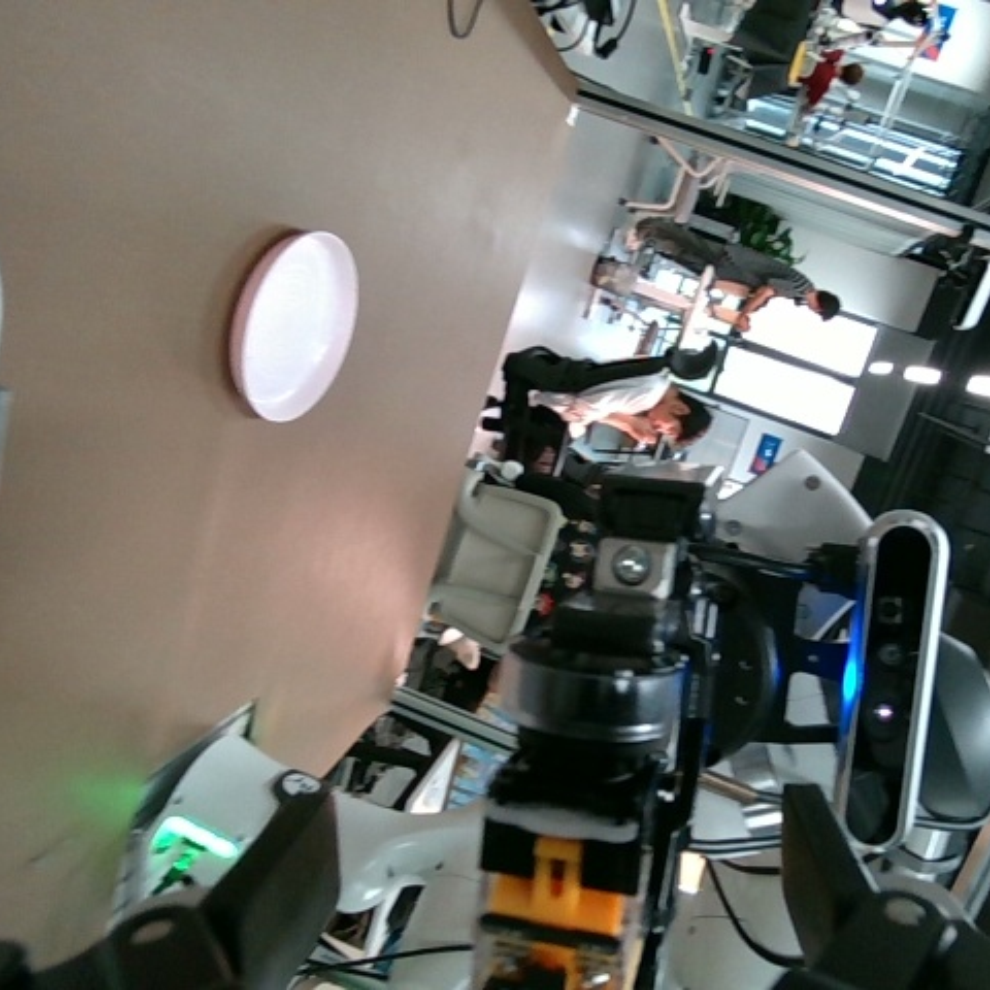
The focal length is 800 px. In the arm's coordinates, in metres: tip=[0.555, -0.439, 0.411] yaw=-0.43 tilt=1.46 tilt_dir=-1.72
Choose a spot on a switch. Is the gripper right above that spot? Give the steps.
Switch: pixel (574, 877)
Where the gripper would land: (564, 806)
Error right in the image: about -0.007 m
Error up in the image: about 0.021 m (as if seen from straight overhead; perspective puts the point's pixel below the landing spot)
Image right, in the arm's axes = (cos(yaw), sin(yaw)) = (cos(-0.43), sin(-0.43)) = (0.909, -0.417)
Image up, in the arm's axes = (-sin(yaw), cos(yaw)) = (0.417, 0.909)
Move = error right * image right + error up * image up = -0.007 * (0.909, -0.417) + 0.021 * (0.417, 0.909) = (0.002, 0.022) m
Target = tip + move = (0.555, -0.439) + (0.002, 0.022) = (0.557, -0.417) m
Length of the move = sqrt(0.002^2 + 0.022^2) = 0.022 m
Lined up (within 0.02 m)? 0.022 >= 0.02, so no
